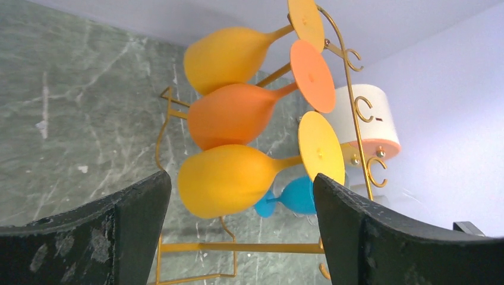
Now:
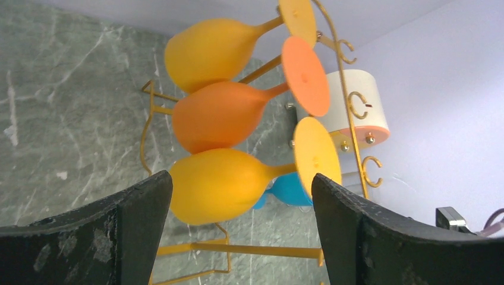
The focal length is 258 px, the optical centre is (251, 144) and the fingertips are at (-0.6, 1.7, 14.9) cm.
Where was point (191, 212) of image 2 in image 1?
[202, 203]
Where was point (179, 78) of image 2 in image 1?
[196, 80]
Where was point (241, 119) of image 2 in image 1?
[251, 117]
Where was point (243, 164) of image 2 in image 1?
[251, 158]
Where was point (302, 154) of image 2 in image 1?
[307, 146]
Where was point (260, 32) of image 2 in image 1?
[272, 38]
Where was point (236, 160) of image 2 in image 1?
[245, 154]
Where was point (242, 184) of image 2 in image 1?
[250, 177]
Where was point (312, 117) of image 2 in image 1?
[317, 112]
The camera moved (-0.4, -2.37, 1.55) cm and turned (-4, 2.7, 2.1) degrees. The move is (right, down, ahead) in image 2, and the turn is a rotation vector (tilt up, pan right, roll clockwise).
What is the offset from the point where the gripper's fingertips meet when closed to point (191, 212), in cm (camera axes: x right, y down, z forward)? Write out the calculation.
Match in image 1: (202, 203)
Lens distortion: small
Corrected for the turn = (202, 203) rotated by (4, -2.7, -2.1) degrees = (192, 187)
Parallax in y = 187 − 212 = -25 px
Pixels from centre = 187 − 144 = 43 px
Depth = (focal length × move down − pixels from centre × move ahead) ÷ parallax = (258 × (-2.37) − 43 × 1.55) ÷ (-25) = (-611.46 − 66.65) ÷ (-25) = -678.11 ÷ (-25) = 27.1 cm
Right of the camera ≈ -6.4 cm
Down from the camera ≈ 7.3 cm
From the fingertips = (right, down, depth) − fingertips = (-6.4, 7.3, 27.1) − (-0.6, 1.7, 14.9) = (-5.8, 5.6, 12.2) cm
If I closed now, would that point be between the fingertips? no
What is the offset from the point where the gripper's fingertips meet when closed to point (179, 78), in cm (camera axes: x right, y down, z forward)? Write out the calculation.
Match in image 1: (196, 80)
Lens distortion: small
Corrected for the turn = (196, 80) rotated by (4, -2.7, -2.1) degrees = (179, 62)
Parallax in y = 62 − 78 = -16 px
Pixels from centre = 62 − 144 = -82 px
Depth = (focal length × move down − pixels from centre × move ahead) ÷ parallax = (258 × (-2.37) − (-82) × 1.55) ÷ (-16) = (-611.46 − (-127.1)) ÷ (-16) = -484.36 ÷ (-16) = 30.3 cm
Right of the camera = (x − centre x) × depth ÷ focal length = (179 − 251) × 30.3 ÷ 258 = -8.5 cm
Down from the camera = (y − centre y) × depth ÷ focal length = (78 − 144) × 30.3 ÷ 258 = -7.8 cm
From the fingertips = (right, down, depth) − fingertips = (-8.5, -7.8, 30.3) − (-0.6, 1.7, 14.9) = (-7.9, -9.5, 15.4) cm
If I closed now, would that point be between the fingertips? no
